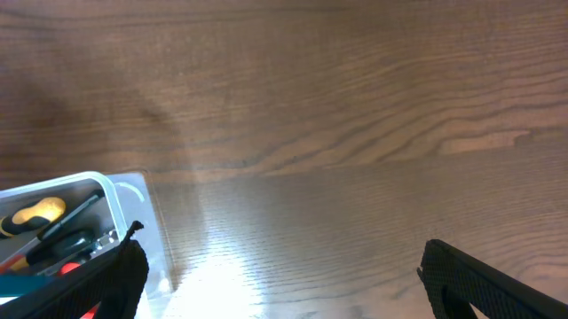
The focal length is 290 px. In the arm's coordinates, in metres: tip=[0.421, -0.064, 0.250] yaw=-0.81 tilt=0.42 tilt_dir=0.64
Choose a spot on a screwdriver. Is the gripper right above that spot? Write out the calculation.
Screwdriver: at (32, 217)
Spot straight below the gripper: (271, 184)
Gap right in the image ~ -0.264 m
Gap up in the image ~ -0.034 m
Image right, in the arm's axes = (cos(yaw), sin(yaw)) = (cos(-0.81), sin(-0.81)) = (0.689, -0.724)
Image up, in the arm's axes = (-sin(yaw), cos(yaw)) = (0.724, 0.689)
Move = gap right * image right + gap up * image up = -0.264 * (0.689, -0.724) + (-0.034) * (0.724, 0.689) = (-0.207, 0.168) m
New position = tip + move = (0.421, -0.064) + (-0.207, 0.168) = (0.214, 0.104) m
Distance to move = sqrt((-0.207)**2 + 0.168**2) = 0.267 m
Lined up (within 0.02 m)? 0.267 >= 0.02, so no
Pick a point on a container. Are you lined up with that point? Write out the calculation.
Container: at (125, 206)
Spot straight below the gripper: (271, 184)
Gap right in the image ~ -0.178 m
Gap up in the image ~ -0.028 m
Image right, in the arm's axes = (cos(yaw), sin(yaw)) = (cos(-0.81), sin(-0.81)) = (0.689, -0.724)
Image up, in the arm's axes = (-sin(yaw), cos(yaw)) = (0.724, 0.689)
Move = gap right * image right + gap up * image up = -0.178 * (0.689, -0.724) + (-0.028) * (0.724, 0.689) = (-0.143, 0.110) m
New position = tip + move = (0.421, -0.064) + (-0.143, 0.110) = (0.278, 0.046) m
Distance to move = sqrt((-0.143)**2 + 0.110**2) = 0.180 m
Lined up (within 0.02 m)? 0.180 >= 0.02, so no
